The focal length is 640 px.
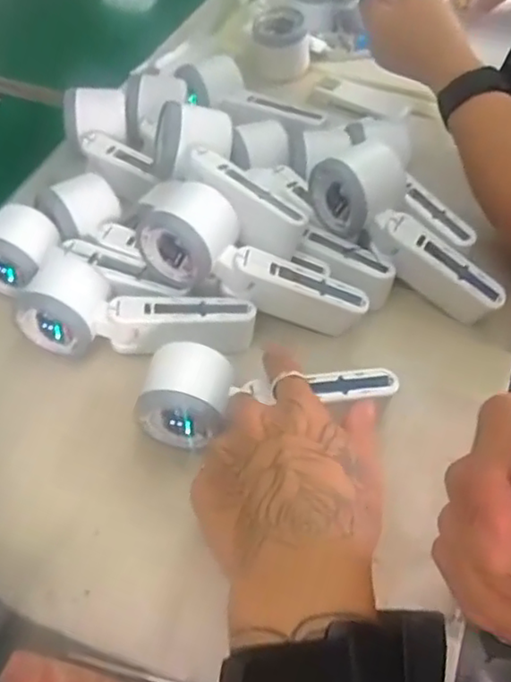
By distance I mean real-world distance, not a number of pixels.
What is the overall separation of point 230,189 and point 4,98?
0.35 meters

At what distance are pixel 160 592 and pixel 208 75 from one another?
1.532 feet

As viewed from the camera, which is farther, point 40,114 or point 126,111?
point 40,114

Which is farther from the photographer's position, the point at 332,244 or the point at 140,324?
the point at 332,244

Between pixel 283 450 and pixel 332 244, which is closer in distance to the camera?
pixel 283 450

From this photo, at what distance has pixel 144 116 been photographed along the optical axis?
58.6cm

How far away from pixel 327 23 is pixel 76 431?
55.6cm

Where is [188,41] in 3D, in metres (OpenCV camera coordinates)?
(-0.076, -0.335, 0.727)

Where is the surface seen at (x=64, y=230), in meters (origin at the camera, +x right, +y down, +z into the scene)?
(-0.146, -0.084, 0.488)

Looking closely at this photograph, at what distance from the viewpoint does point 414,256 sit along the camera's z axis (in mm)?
471

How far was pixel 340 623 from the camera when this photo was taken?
0.24m

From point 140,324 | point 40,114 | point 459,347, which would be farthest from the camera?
point 40,114

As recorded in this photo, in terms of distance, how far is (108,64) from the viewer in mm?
1169

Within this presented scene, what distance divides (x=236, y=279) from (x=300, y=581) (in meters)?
0.24

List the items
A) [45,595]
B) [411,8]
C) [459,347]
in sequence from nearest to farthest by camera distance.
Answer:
[45,595], [459,347], [411,8]

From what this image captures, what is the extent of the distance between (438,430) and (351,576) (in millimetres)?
209

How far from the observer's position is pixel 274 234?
0.46 m

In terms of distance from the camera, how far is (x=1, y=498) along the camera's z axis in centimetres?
39.8

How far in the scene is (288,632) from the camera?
0.24m

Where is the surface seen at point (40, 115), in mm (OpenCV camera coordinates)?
(-227, -237, 679)

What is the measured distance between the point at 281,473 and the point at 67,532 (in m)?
0.17

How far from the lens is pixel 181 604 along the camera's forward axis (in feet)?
1.18

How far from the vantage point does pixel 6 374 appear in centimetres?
45.0
